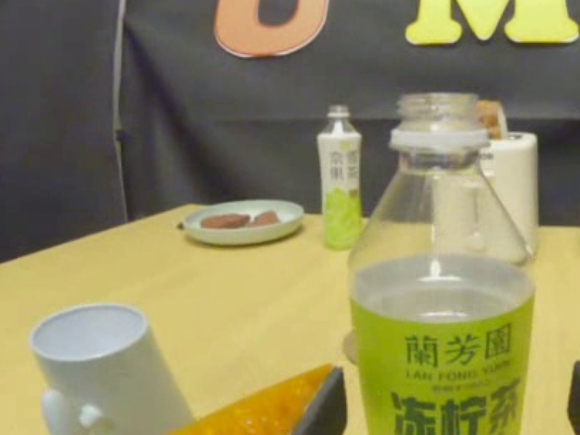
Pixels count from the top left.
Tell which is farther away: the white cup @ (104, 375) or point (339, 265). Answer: Point (339, 265)
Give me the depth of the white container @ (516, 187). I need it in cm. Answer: ~49.2cm
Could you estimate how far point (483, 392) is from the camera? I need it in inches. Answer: ~5.0in
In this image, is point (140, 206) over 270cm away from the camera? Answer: No
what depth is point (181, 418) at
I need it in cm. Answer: ~22.9cm
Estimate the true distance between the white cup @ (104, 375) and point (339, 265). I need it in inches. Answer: ~16.3in
